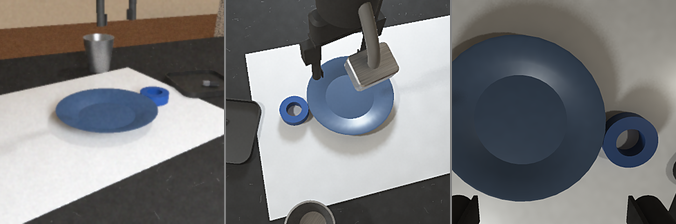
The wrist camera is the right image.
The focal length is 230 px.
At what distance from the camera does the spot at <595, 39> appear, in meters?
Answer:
0.24 meters
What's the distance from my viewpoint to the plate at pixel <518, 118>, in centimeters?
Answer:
25 centimeters
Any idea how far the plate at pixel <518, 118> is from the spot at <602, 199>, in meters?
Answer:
0.15 meters
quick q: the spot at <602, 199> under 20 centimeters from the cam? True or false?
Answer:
false
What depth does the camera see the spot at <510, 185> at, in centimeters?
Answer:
26 centimeters
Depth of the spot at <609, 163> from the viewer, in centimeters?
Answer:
28 centimeters
